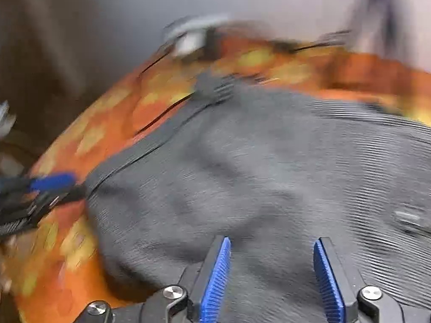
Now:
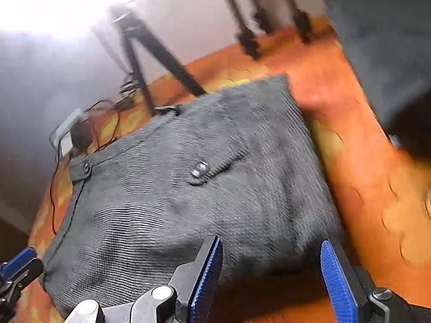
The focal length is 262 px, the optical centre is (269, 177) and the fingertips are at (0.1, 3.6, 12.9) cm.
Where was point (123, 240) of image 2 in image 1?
[275, 236]
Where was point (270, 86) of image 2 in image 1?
out of view
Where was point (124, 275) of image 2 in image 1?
[248, 278]
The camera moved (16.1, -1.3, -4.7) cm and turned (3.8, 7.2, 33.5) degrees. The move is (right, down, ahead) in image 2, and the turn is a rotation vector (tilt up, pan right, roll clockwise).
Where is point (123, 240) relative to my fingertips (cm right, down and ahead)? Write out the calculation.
Same point in image 1: (275, 236)
Lens distortion: too large to triangulate
Depth ≈ 24.2 cm
Right of the camera ≈ -15.6 cm
Down from the camera ≈ 6.8 cm
From the fingertips = (right, down, depth) - fingertips = (-15.6, 6.8, 24.2) - (0.1, 3.6, 12.9) = (-15.7, 3.2, 11.3) cm
Would the fingertips close on that exact spot? no
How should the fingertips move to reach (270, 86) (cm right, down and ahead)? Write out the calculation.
Same point in image 1: out of view, so can't triangulate
Depth ≈ 25.0 cm
Right of the camera ≈ 0.1 cm
Down from the camera ≈ -9.1 cm
From the fingertips = (right, down, depth) - fingertips = (0.1, -9.1, 25.0) - (0.1, 3.6, 12.9) = (0.0, -12.7, 12.1) cm
Would the fingertips close on that exact spot? no
